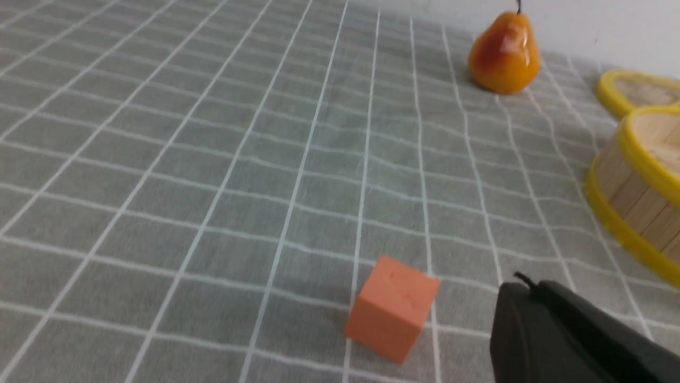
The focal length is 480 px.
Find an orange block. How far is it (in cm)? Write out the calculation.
Pixel: (393, 309)
Edges: (371, 349), (412, 268)
Apparent span = √((412 - 371)² + (349 - 268)²) = 91 px
True span ≈ 4.9 cm
Distance = focal length × true span / apparent span = 480 × 4.9 / 91 = 25.8 cm
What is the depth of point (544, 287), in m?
0.110
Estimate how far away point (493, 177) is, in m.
0.435
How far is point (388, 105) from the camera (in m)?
0.500
